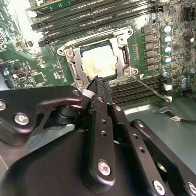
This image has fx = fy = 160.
**Question:** The point at (76, 141) further away than the point at (111, 53)? Return a boolean.
**Answer:** False

**Question:** Where along the depth axis is the point at (38, 96), counting from the camera? Answer in cm. A rough figure will do. Number only.
**Answer:** 9

**Question:** How far is the cpu cover at (74, 61) from the point at (58, 87)? Answer in cm. A rough figure will do. Number only.
**Answer:** 13

**Question:** Nearer to camera: the point at (58, 87), or the point at (65, 56)?
**Answer:** point at (58, 87)

**Question:** Which is nearer in depth, the cpu cover at (74, 61) or the point at (33, 115)?
**Answer:** point at (33, 115)

**Question:** Is distance camera to the point at (150, 170) smaller than 4 centimeters? Return a boolean.
**Answer:** False

**Question:** Please determine how far apart the point at (33, 115) and the point at (111, 53) are. Answer in cm. A rough figure will do. Number only.
**Answer:** 16

**Question:** Straight-line distance, the point at (38, 96) to the point at (150, 170)? Answer in cm. A rough figure will do. Number only.
**Answer:** 7

